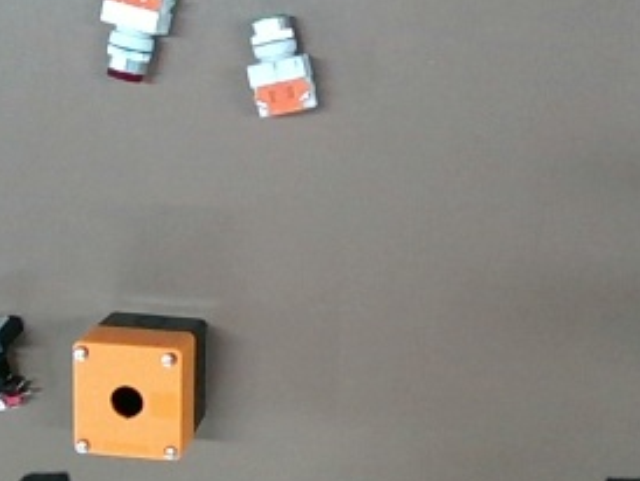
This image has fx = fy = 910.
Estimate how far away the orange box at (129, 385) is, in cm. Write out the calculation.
Physical span: about 8.3 cm
Edges: (72, 384), (203, 388)
Apparent span = sqrt((203 - 72)^2 + (388 - 384)^2) = 131 px
Distance = focal length * physical span / apparent span = 910 * 8.3 / 131 = 57.7 cm
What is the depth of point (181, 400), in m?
0.583
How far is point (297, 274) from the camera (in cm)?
62.3
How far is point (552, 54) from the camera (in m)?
0.589
